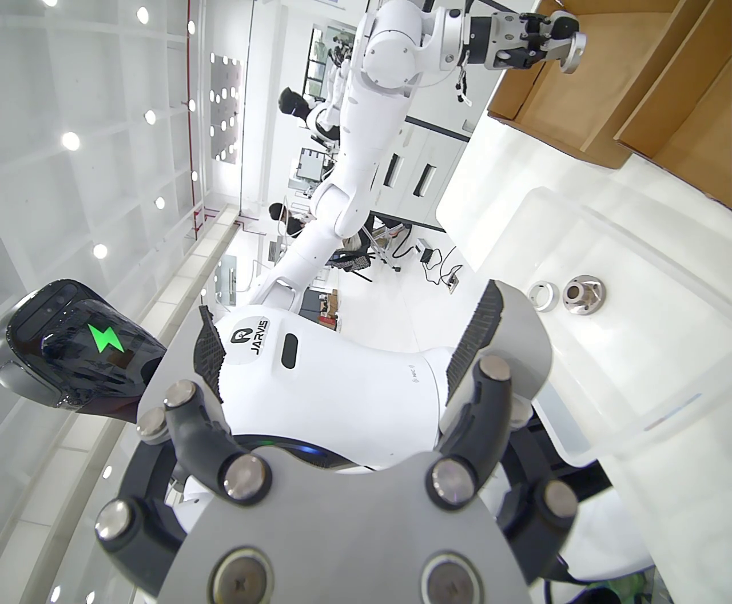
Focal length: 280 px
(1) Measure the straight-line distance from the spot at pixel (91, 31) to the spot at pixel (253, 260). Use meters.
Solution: I'd say 3.86 m.
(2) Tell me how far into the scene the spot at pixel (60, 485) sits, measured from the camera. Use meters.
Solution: About 2.95 m from the camera.
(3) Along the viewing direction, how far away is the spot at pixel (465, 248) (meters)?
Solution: 0.68 m or so.
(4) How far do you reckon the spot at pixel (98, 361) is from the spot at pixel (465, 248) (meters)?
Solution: Roughly 0.75 m.
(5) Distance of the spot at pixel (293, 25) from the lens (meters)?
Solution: It's roughly 4.18 m from the lens.
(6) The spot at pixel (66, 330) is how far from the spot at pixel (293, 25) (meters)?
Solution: My estimate is 5.74 m.
